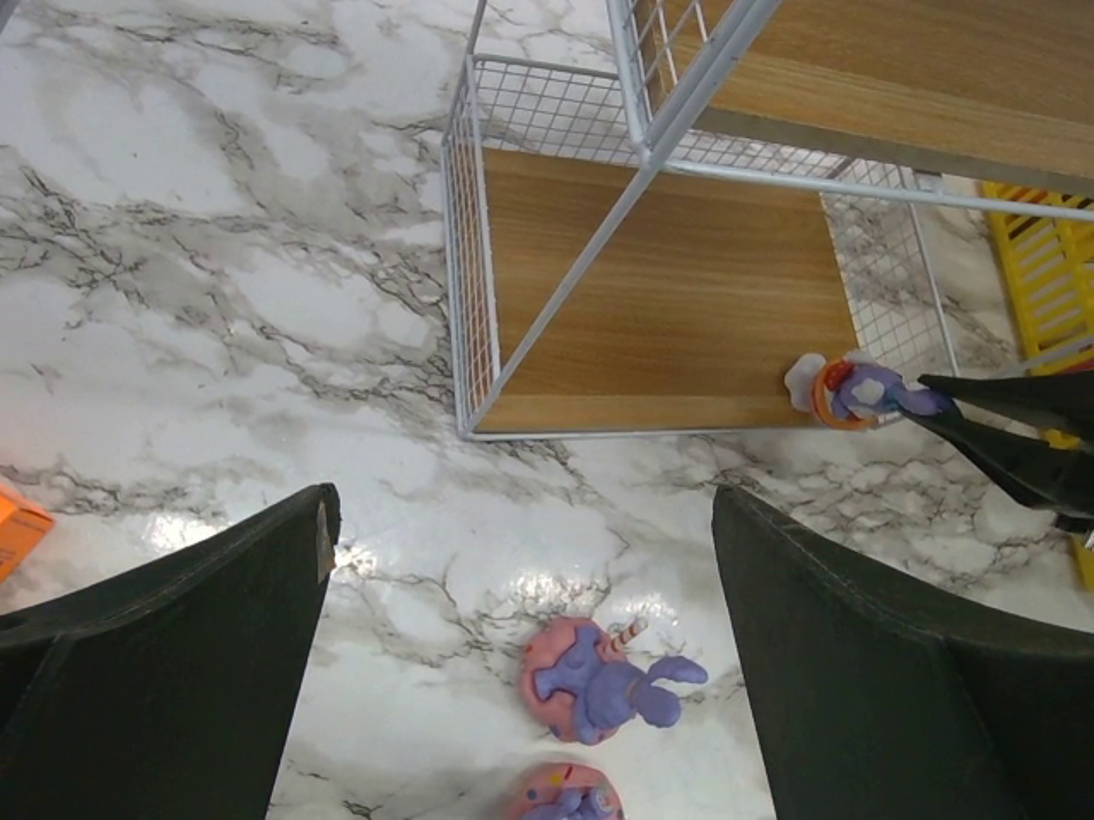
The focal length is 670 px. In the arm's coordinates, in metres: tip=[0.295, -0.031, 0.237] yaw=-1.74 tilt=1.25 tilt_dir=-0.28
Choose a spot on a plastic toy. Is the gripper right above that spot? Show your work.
Plastic toy: pixel (559, 790)
Where the gripper would land: (403, 595)
Offset right in the picture ≈ 0.078 m
Offset up in the picture ≈ -0.091 m
Picture right, in the arm's axes = (cos(yaw), sin(yaw)) = (cos(-1.74), sin(-1.74)) = (-0.168, -0.986)
Picture up, in the arm's axes = (-sin(yaw), cos(yaw)) = (0.986, -0.168)
Move = offset right × picture right + offset up × picture up = 0.078 × (-0.168, -0.986) + (-0.091) × (0.986, -0.168) = (-0.103, -0.062) m
Goal = tip + move = (0.295, -0.031) + (-0.103, -0.062) = (0.192, -0.093) m
Length of the move = √((-0.103)² + (-0.062)²) = 0.120 m
Lined up (within 0.02 m)? 0.120 ≥ 0.02, so no
